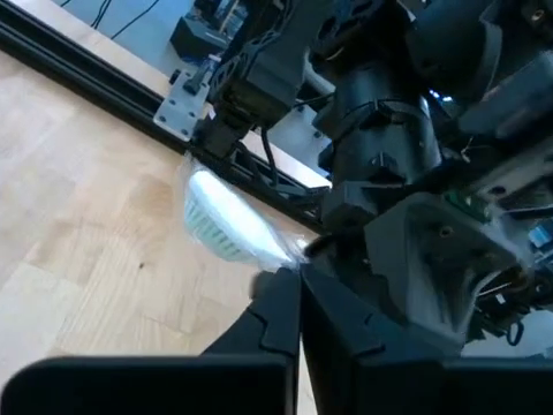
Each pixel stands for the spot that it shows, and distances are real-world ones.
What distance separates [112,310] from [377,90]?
24.1 cm

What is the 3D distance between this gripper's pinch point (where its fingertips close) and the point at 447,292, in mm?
70

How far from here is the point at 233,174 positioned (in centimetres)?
49.0

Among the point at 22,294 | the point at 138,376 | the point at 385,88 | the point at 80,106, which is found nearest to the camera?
the point at 138,376

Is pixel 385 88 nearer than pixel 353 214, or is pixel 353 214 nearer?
pixel 353 214

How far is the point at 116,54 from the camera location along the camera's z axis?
0.530 meters

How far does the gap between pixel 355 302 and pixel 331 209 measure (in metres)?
0.096

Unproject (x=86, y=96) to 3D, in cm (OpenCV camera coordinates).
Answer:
(-22.0, -12.9, 42.3)

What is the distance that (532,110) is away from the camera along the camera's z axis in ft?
0.381

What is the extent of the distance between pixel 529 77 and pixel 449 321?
8.4cm

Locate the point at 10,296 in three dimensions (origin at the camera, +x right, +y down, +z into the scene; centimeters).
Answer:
(-17.8, 6.0, 23.9)

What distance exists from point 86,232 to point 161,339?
0.111m

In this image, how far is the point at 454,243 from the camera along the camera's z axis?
0.470 ft

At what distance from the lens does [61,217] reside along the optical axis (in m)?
0.303

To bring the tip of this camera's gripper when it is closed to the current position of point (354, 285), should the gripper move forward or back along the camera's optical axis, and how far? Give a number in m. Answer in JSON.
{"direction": "forward", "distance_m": 0.049}

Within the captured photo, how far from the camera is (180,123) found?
47.2cm

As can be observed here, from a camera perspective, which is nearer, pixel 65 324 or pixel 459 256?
pixel 459 256

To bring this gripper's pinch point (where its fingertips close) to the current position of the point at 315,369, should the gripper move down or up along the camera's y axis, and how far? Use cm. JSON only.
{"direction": "down", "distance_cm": 1.7}

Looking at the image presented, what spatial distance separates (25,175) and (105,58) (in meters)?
0.263

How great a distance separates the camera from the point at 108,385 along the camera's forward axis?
3.5 centimetres

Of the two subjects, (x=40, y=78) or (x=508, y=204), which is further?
(x=40, y=78)

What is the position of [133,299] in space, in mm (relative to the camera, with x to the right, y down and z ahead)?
(-116, 74, 296)

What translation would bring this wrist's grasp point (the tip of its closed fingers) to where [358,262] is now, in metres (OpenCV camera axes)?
(0.031, 0.004, 0.058)

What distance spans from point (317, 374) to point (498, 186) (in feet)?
0.333

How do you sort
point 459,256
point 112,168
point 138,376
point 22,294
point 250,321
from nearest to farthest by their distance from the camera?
point 138,376, point 250,321, point 459,256, point 22,294, point 112,168

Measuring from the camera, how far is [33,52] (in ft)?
1.302

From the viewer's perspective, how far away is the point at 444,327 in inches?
5.23
